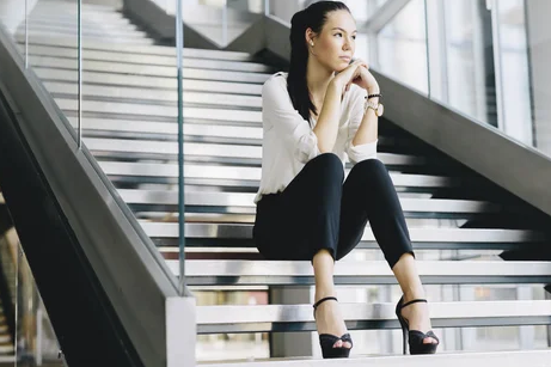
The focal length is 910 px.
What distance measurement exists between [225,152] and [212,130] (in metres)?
0.09

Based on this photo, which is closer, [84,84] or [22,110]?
[84,84]

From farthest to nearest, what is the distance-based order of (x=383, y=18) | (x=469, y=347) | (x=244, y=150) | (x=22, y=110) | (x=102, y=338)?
(x=469, y=347), (x=383, y=18), (x=244, y=150), (x=22, y=110), (x=102, y=338)

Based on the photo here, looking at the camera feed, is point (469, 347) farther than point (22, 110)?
Yes

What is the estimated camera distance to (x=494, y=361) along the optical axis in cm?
187

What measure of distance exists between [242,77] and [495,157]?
155cm

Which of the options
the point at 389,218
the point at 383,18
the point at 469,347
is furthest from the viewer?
the point at 469,347

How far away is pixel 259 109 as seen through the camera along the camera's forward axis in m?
3.98

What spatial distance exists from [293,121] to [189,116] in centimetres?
46

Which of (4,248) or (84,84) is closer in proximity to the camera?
(84,84)

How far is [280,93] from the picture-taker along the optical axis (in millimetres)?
2385

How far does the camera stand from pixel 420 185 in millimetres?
3212

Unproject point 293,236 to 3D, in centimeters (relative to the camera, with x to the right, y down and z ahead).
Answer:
(4, 13, 225)

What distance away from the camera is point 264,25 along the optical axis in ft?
16.6

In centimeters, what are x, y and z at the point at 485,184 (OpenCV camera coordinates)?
(75, 0, 322)

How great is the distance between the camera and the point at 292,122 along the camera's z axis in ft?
7.60

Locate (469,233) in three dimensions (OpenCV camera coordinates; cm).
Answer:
(60, 16, 280)

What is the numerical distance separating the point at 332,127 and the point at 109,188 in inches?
24.0

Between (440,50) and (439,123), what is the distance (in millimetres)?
731

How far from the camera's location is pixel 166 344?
1.46 metres

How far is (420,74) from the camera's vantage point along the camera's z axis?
410 centimetres

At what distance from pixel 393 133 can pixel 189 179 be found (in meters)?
1.12

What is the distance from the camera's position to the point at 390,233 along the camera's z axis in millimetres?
2083
